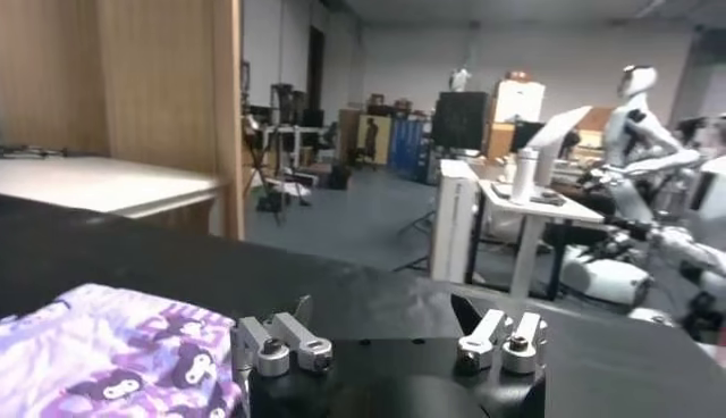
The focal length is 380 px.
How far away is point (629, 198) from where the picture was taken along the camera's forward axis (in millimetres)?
2382

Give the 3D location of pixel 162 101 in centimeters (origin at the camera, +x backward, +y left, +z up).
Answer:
(-160.8, 87.5, 49.3)

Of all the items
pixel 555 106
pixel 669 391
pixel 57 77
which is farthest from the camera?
pixel 555 106

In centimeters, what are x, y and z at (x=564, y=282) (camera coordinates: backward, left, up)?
(-261.8, -140.8, -46.8)

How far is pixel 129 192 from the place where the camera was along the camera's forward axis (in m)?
1.050

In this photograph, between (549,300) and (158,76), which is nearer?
(158,76)

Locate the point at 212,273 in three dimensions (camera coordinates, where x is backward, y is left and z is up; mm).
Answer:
(-589, 240, -91)

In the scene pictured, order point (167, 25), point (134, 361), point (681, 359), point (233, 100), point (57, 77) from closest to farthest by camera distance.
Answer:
point (134, 361), point (681, 359), point (233, 100), point (167, 25), point (57, 77)

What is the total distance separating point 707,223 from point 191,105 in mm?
2152

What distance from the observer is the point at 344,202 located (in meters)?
4.551

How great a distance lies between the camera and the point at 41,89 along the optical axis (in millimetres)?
1791

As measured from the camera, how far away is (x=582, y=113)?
2.123m

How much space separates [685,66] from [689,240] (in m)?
7.492

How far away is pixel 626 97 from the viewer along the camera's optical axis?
2396mm

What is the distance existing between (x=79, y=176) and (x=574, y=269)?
2.752 meters

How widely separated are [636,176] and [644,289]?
2.525ft

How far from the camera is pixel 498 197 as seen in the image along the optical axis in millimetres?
1442

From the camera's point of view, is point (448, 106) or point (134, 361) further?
point (448, 106)

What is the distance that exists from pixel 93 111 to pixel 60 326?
1.811 m

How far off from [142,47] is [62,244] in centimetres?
126.3

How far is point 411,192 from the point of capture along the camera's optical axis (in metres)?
5.576

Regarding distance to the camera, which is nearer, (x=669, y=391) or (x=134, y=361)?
(x=134, y=361)

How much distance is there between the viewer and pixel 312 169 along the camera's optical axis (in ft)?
18.349
